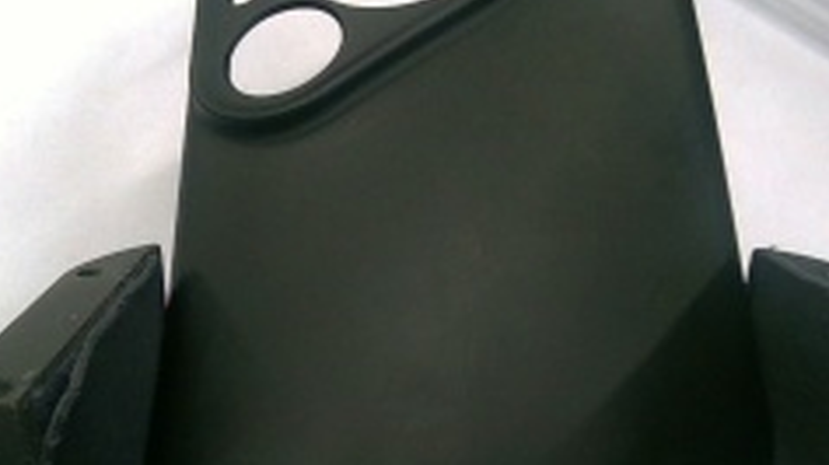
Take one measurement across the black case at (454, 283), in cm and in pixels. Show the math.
Actual size ~ 6.7 cm
Opposite edges: (173, 283), (739, 283)
Size in pixels = 739 - 173 = 566 px
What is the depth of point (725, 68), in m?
0.20
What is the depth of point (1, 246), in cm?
15.5
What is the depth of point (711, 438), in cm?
7.9
